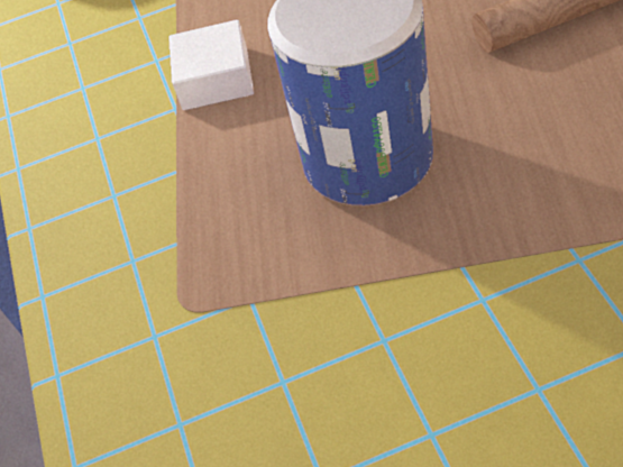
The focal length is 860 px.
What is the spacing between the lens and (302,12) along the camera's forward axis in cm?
40.4

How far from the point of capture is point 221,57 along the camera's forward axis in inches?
20.65

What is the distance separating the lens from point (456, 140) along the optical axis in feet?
1.597

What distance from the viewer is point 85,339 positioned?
1.464ft

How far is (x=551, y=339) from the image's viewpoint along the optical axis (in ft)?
1.330

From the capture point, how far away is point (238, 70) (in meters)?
0.518

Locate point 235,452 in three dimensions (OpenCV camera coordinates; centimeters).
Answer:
(-3.5, 10.0, 39.6)

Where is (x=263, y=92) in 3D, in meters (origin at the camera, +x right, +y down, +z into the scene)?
(-0.030, -0.089, 0.536)

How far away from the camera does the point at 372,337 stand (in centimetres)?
42.1

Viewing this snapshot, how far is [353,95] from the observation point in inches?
15.68

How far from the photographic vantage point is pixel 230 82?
0.525 meters
